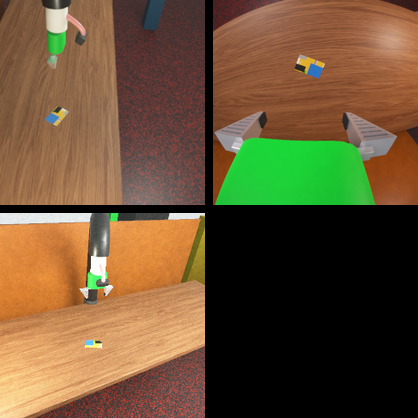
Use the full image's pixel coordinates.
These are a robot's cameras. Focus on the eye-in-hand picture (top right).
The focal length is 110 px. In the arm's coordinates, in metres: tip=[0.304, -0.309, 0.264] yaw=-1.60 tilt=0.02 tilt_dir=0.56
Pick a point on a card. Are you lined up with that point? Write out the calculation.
Card: pixel (309, 66)
Going straight down, the gripper lands at: (311, 67)
Error right in the picture ~ -0.007 m
Error up in the picture ~ 0.004 m
Picture right, in the arm's axes = (cos(yaw), sin(yaw)) = (cos(-1.60), sin(-1.60)) = (-0.029, -1.000)
Picture up, in the arm's axes = (-sin(yaw), cos(yaw)) = (1.000, -0.029)
Move = error right * picture right + error up * picture up = -0.007 * (-0.029, -1.000) + 0.004 * (1.000, -0.029) = (0.004, 0.007) m
Goal = tip + move = (0.304, -0.309) + (0.004, 0.007) = (0.308, -0.302) m
Length of the move = sqrt(0.004**2 + 0.007**2) = 0.008 m
Lined up (within 0.02 m)? 0.008 < 0.02, so yes
